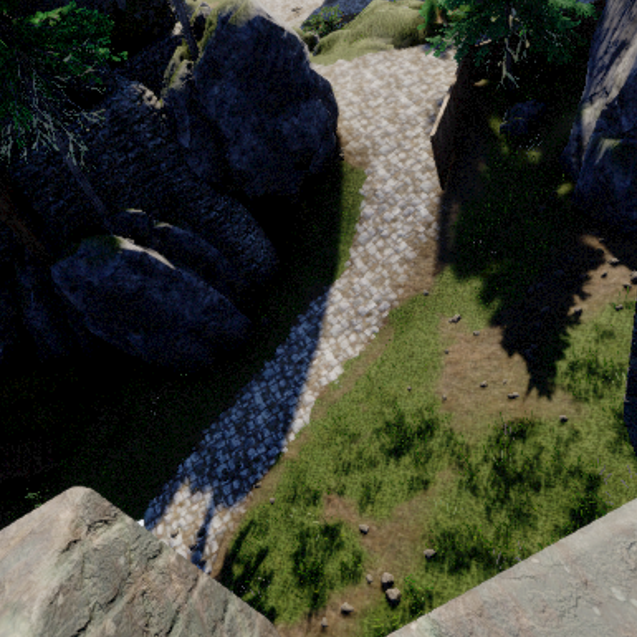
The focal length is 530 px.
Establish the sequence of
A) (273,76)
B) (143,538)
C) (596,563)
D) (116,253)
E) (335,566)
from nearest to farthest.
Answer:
(596,563), (143,538), (335,566), (116,253), (273,76)

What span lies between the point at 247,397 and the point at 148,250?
591 centimetres

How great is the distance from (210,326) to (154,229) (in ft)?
12.4

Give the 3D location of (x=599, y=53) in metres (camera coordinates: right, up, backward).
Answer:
(8.57, 7.99, -19.26)

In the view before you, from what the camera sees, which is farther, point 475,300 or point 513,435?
point 475,300

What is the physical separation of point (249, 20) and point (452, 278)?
10009 millimetres

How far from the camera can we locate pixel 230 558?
44.7ft

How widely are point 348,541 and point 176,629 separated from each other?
41.8 feet

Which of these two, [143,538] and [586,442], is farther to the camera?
[586,442]

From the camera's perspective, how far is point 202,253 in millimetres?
19405

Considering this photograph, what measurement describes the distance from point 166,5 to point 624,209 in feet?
55.7

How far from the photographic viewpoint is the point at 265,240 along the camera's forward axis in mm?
21997

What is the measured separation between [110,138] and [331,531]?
14959 mm

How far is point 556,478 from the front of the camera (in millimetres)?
12438

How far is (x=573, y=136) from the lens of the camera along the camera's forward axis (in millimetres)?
19991

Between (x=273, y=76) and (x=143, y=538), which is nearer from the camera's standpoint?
(x=143, y=538)

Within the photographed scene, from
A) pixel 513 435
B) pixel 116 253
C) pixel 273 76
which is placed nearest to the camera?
pixel 513 435

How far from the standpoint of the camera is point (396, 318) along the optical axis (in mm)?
17954

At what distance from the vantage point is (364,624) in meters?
11.4

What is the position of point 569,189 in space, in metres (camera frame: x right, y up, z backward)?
(8.16, 4.05, -19.63)

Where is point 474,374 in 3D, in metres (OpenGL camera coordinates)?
(4.28, -1.69, -15.46)

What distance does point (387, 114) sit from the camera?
77.2 feet

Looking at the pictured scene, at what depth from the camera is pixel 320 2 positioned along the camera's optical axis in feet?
143
